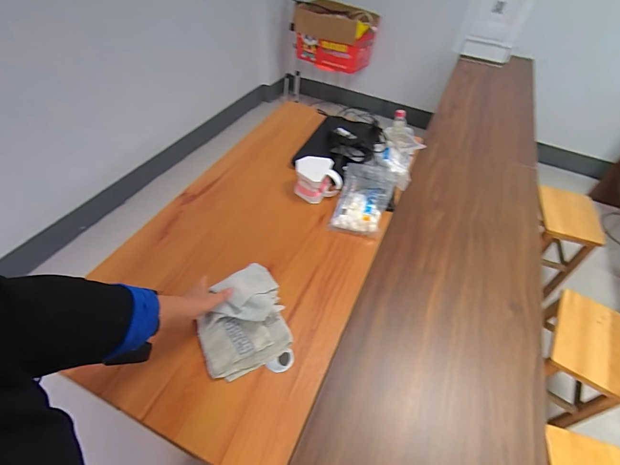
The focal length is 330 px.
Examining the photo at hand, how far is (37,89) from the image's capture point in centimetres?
95.9

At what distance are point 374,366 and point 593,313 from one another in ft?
2.970

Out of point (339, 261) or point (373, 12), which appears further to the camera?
point (373, 12)

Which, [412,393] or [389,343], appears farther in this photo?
[389,343]

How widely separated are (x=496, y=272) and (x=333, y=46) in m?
1.854

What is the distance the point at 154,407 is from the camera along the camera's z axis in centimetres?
59.3

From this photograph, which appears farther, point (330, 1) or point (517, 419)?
point (330, 1)

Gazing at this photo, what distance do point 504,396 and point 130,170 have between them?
180.9cm

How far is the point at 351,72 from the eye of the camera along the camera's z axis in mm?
2486

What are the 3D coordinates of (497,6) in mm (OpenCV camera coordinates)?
(890, -1075, 1581)

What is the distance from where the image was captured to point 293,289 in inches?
30.99

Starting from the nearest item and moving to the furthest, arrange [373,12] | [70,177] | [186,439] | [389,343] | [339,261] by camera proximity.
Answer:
[186,439], [389,343], [339,261], [70,177], [373,12]

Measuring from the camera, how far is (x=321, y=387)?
63.7 cm

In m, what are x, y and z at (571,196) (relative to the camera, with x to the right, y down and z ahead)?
(1.223, -0.169, 1.556)

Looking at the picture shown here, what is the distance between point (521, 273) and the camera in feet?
2.789

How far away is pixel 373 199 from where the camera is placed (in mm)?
919

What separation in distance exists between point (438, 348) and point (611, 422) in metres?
1.298

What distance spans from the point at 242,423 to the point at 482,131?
4.239 ft

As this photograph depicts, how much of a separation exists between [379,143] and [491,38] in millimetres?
1151

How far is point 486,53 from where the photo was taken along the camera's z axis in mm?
1740

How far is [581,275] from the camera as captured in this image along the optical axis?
1.694 metres

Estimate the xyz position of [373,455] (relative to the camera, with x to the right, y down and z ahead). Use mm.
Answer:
(107, 377, 562)

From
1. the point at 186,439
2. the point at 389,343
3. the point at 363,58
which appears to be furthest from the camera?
the point at 363,58
